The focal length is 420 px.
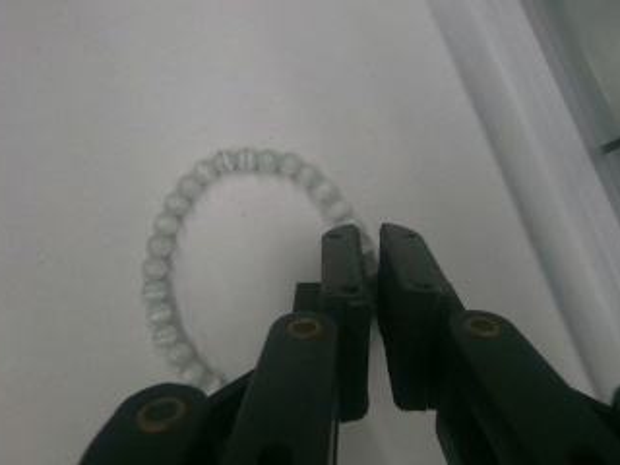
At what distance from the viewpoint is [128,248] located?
113 mm

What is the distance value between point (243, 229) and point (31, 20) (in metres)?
0.085

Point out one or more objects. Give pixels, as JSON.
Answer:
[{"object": "bracelet", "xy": [155, 291]}]

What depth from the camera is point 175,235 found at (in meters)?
0.113

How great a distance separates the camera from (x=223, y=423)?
61 millimetres

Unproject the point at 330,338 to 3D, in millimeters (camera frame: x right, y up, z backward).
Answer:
(3, -16, -66)

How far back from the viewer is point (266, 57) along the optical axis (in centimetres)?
12.0

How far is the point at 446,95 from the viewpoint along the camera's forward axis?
0.120 meters

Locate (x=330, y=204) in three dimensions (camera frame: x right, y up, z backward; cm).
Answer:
(0.6, 0.8, -11.5)

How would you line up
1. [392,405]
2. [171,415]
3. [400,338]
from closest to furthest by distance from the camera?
[171,415], [400,338], [392,405]

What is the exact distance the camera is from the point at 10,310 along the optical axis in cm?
11.0

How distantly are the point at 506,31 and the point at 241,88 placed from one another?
80mm

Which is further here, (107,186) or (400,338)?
(107,186)

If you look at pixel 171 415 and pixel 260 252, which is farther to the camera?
pixel 260 252

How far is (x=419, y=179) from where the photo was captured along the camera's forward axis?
11.7cm

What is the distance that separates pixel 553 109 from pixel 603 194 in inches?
1.12

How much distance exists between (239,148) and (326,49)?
0.126 ft

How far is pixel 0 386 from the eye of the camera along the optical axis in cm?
10.8
